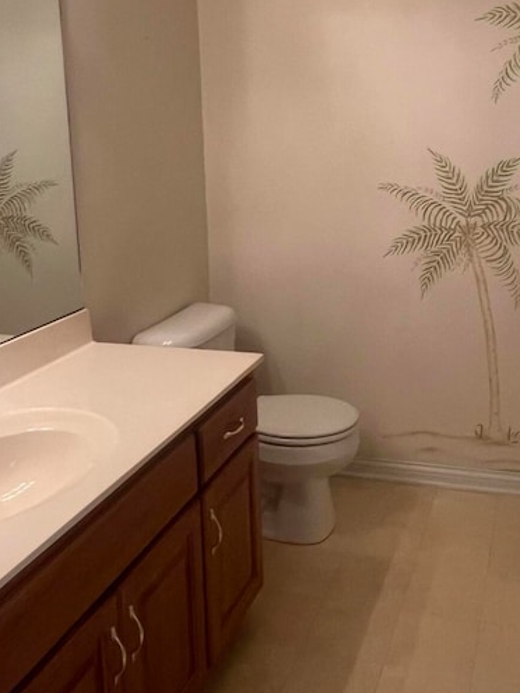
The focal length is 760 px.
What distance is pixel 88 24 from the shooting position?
2.15 meters

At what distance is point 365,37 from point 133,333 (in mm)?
1333

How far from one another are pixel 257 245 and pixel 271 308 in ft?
0.85

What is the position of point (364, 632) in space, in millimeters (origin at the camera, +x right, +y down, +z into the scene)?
(304, 811, 2301)

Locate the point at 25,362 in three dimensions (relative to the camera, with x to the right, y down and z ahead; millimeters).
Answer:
(-597, 34, 2037)

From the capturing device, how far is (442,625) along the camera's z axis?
230cm

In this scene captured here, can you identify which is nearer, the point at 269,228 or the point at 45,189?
the point at 45,189

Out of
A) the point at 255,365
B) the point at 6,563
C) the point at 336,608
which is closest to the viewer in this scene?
the point at 6,563

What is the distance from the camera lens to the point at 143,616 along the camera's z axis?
1.63m

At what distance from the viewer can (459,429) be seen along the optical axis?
2969 mm

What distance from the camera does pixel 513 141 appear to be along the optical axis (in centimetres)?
257

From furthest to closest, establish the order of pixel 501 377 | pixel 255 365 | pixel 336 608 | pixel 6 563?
pixel 501 377
pixel 336 608
pixel 255 365
pixel 6 563

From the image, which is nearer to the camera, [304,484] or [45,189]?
[45,189]

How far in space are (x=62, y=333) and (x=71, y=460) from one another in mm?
597

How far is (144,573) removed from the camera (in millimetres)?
1618

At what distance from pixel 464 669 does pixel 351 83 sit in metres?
1.92

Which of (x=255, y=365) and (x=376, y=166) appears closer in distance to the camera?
(x=255, y=365)

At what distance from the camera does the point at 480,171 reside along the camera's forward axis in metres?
2.64

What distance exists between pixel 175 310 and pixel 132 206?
0.49 meters

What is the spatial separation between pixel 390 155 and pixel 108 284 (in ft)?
3.70

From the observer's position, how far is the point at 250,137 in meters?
2.90

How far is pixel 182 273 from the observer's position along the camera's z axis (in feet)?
9.47

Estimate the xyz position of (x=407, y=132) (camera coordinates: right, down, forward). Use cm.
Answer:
(54, -78, 269)
